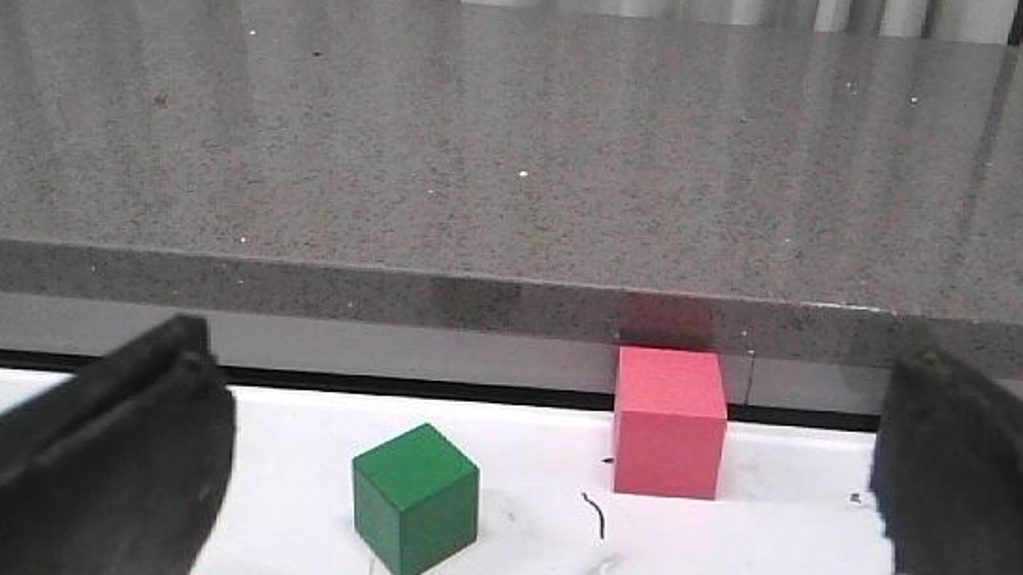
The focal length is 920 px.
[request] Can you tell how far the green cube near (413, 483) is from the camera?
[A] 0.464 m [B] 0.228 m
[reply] A
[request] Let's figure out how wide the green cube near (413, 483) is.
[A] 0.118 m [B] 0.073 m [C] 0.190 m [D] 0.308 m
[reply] B
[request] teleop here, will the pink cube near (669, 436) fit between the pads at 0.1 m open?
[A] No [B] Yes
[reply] B
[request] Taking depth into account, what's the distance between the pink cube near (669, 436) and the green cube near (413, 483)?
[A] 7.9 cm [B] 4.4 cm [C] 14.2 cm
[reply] C
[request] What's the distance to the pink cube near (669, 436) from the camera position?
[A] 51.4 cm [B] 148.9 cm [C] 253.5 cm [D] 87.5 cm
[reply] A
